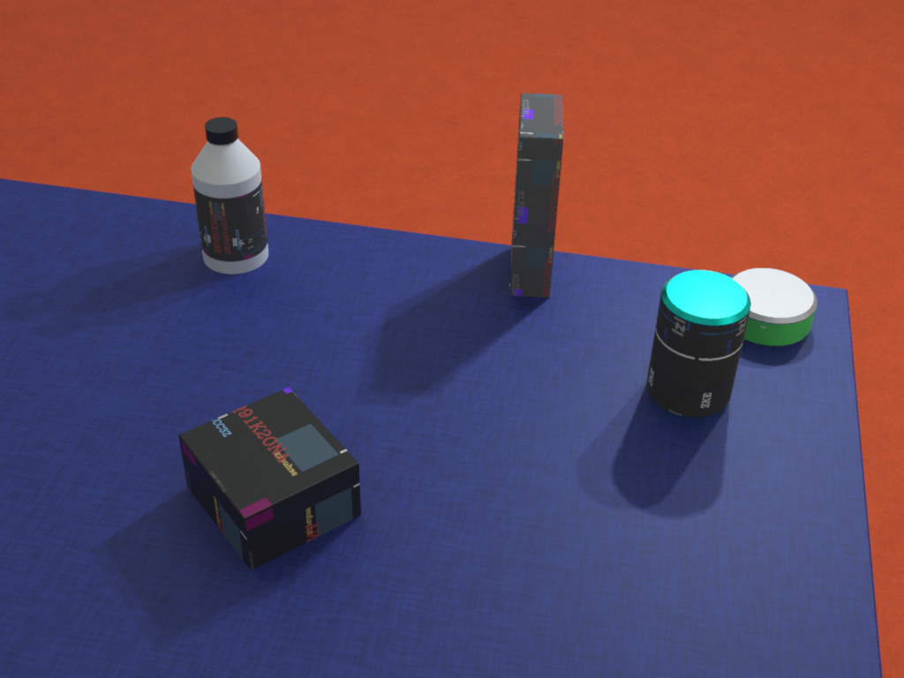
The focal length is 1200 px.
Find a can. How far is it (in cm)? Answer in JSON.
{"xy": [697, 343], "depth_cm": 98.1}
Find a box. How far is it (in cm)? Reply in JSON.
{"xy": [536, 193], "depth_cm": 109.2}
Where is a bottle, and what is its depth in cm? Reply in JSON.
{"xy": [229, 201], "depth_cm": 113.4}
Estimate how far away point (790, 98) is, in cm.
315.3
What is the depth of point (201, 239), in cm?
118.2
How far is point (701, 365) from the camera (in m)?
0.994
